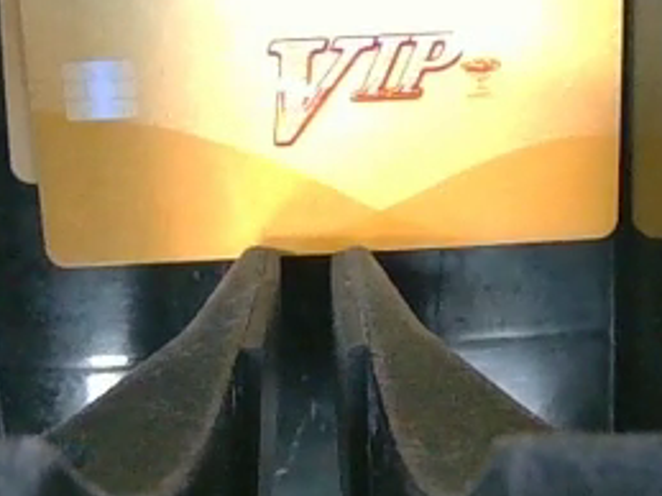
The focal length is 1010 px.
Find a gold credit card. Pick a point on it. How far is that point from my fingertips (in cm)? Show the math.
Where the fingertips would meet: pixel (305, 269), depth ≈ 15.0 cm
Gold credit card: pixel (292, 60), depth ≈ 14.2 cm
Ahead = object depth − fingertip depth = 14.2 − 15.0 = -0.8 cm
Right of the fingertips ≈ -0.2 cm
Down from the fingertips ≈ -3.0 cm
Total distance = √(ahead² + right² + down²) = √((-0.8)² + (-0.2)² + (-3.0)²) = 3.1 cm
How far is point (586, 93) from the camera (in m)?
0.145
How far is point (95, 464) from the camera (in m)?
0.072
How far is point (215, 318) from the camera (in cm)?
11.2
